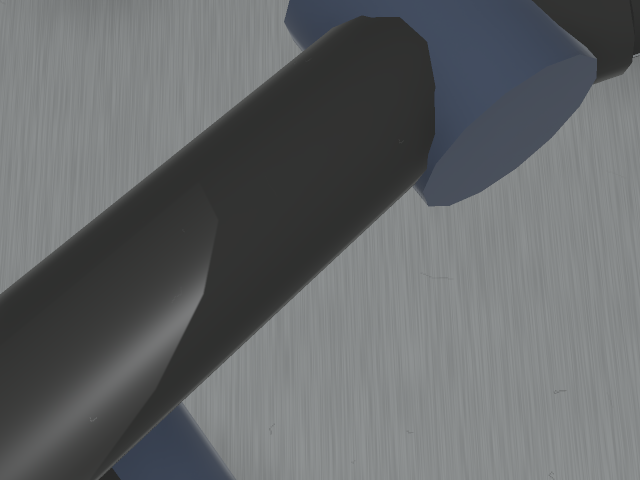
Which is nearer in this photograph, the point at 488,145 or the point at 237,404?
the point at 488,145

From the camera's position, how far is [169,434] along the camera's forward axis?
506 millimetres

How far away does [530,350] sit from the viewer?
743 millimetres

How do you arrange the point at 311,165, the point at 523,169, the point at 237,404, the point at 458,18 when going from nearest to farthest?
the point at 311,165, the point at 458,18, the point at 237,404, the point at 523,169

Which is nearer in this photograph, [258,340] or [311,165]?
[311,165]

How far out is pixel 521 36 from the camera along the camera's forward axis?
0.52 meters

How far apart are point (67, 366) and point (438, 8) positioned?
7.86 inches

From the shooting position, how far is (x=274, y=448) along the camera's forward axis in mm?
720

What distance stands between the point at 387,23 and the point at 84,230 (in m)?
0.14

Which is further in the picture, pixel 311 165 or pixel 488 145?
pixel 488 145

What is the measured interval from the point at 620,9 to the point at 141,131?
33.5 cm

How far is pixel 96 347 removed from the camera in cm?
43.4

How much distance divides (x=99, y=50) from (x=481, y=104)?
0.36 m

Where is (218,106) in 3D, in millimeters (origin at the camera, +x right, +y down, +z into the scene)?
(-58, -77, 800)

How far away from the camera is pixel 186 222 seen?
46.2 cm

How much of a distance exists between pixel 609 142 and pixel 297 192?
35.9 centimetres

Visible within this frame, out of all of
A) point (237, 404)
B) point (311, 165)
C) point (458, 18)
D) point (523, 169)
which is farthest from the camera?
point (523, 169)

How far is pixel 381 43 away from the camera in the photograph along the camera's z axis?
0.52 meters

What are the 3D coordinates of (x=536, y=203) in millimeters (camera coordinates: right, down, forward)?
(121, -20, 777)

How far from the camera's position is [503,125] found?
0.54 m

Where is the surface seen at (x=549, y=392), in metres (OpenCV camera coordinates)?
(0.121, 0.080, 0.734)

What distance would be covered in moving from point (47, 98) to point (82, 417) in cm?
40.5

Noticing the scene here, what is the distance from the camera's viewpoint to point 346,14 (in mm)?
539
